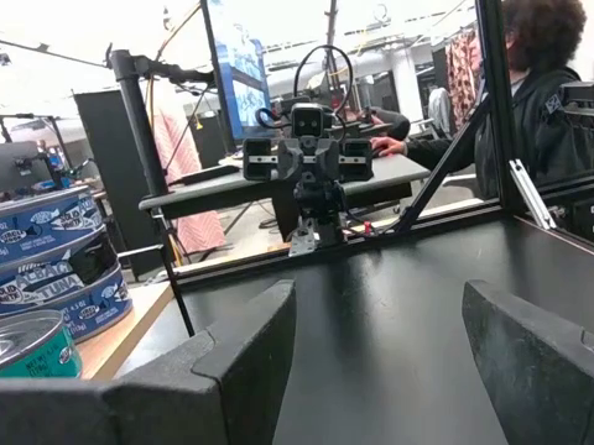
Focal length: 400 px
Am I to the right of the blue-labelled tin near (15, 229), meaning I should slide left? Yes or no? yes
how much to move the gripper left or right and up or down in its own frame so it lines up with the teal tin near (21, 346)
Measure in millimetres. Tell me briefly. Move 175 mm left and 72 mm down.
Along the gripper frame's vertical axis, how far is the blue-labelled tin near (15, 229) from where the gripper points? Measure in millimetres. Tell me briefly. The gripper should go 27 mm down.
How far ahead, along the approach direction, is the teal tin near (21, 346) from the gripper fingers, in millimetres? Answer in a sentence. The approach-axis offset between the TCP and the teal tin near (21, 346) is 72 mm.
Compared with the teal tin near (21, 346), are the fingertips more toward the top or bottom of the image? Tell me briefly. The fingertips are nearer the top of the image than the teal tin near (21, 346).
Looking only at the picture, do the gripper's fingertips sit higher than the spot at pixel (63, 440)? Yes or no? Yes.
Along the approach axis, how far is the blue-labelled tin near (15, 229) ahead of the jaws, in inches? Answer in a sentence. The gripper's remaining advance to be level with the blue-labelled tin near (15, 229) is 4.9 in.
